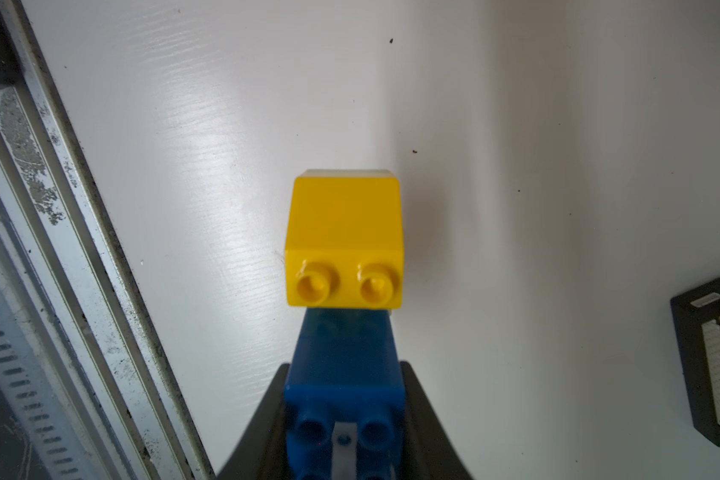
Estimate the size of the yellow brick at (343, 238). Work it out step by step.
Physical size ~ 4.5 cm
Edge pixels: (343, 307), (344, 170)
Apparent size = sqrt((344 - 343)**2 + (307 - 170)**2) = 137 px
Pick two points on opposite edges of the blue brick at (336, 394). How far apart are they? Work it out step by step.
Physical size ~ 3.1 cm
Edge pixels: (284, 394), (404, 394)
Apparent size = 404 - 284 = 120 px
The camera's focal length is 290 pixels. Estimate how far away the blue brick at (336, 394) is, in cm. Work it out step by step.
Depth = focal length * physical size / apparent size = 290 * 3.1 / 120 = 7.5 cm
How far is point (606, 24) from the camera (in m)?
0.20
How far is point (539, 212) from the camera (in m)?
0.22
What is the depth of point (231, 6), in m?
0.18
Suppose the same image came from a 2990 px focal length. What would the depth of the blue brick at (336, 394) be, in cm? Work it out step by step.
Depth = focal length * physical size / apparent size = 2990 * 3.1 / 120 = 77.2 cm
